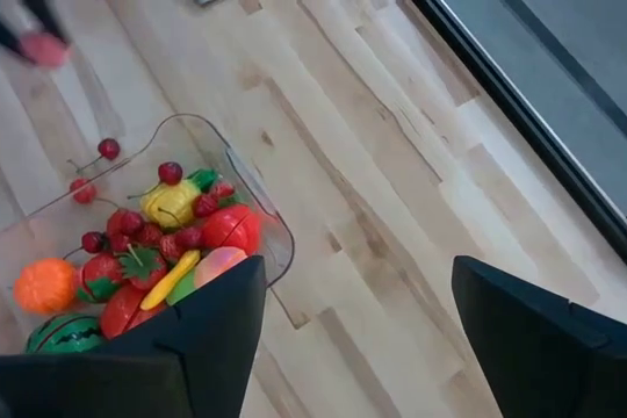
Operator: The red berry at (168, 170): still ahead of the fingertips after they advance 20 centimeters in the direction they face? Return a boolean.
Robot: true
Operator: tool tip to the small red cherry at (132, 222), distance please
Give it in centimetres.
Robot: 32.0 centimeters
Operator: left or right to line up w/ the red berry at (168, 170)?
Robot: left
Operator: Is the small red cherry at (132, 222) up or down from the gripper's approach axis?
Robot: down
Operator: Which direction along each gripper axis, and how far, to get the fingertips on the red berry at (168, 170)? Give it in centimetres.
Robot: 16.9 centimeters left; 3.7 centimeters down; 25.7 centimeters forward
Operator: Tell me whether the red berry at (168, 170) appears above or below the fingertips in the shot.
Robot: above
